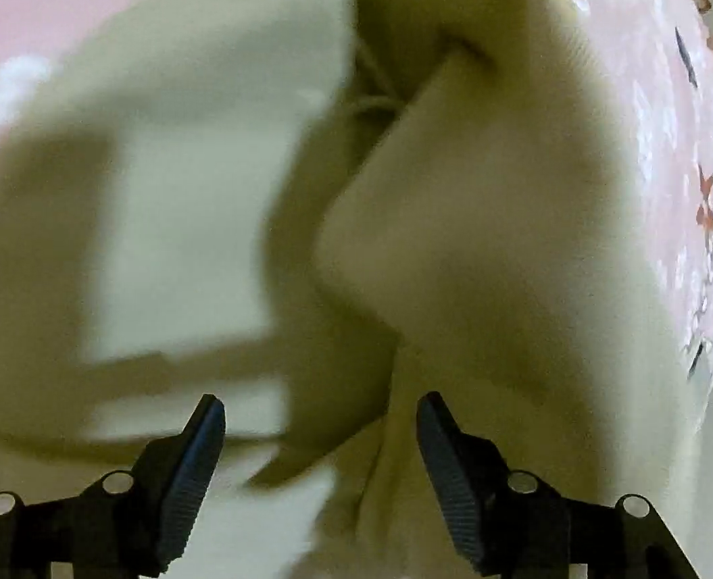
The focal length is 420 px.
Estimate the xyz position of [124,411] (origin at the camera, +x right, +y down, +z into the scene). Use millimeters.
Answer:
(-85, 45, 131)

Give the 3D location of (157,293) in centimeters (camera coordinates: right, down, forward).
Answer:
(-7.1, 0.1, 13.7)

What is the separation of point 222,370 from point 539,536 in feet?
0.408

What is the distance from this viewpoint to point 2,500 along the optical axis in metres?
0.055

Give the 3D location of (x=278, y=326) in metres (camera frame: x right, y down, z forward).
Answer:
(-0.030, 0.015, 0.161)

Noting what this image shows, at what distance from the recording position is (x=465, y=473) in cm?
8.2

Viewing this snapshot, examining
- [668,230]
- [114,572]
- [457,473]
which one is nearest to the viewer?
[114,572]

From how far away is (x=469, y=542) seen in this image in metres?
0.073

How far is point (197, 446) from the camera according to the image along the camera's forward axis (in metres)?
0.088

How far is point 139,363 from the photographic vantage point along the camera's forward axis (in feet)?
0.442

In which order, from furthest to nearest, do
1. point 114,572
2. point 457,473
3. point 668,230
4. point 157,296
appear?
point 668,230
point 157,296
point 457,473
point 114,572

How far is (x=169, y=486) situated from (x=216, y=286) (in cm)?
8.8

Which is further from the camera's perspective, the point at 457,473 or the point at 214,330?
the point at 214,330

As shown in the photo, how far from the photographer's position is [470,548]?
72mm

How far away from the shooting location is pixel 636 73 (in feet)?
1.109

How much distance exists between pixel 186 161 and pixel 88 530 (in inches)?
4.85

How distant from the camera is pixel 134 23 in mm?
118

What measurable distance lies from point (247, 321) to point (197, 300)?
0.83 inches

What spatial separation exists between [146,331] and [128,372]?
1.7 cm

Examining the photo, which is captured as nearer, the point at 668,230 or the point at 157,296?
the point at 157,296

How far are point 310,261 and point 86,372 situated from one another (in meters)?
0.097

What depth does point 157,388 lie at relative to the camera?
138 mm

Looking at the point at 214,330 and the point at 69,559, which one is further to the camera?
the point at 214,330
